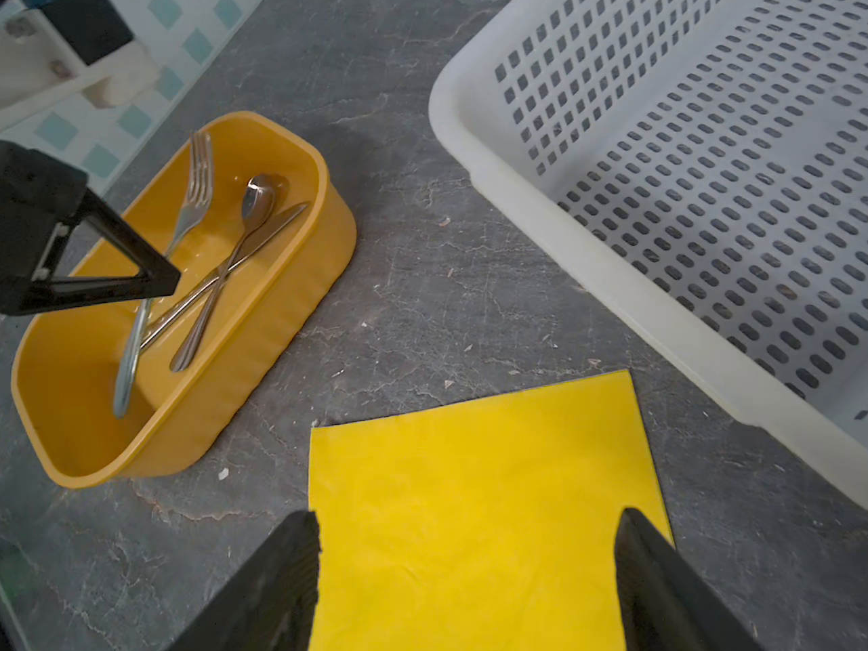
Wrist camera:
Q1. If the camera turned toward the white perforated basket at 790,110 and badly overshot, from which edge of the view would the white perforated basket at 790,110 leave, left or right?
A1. left

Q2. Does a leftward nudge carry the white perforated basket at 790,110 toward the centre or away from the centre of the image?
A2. toward the centre

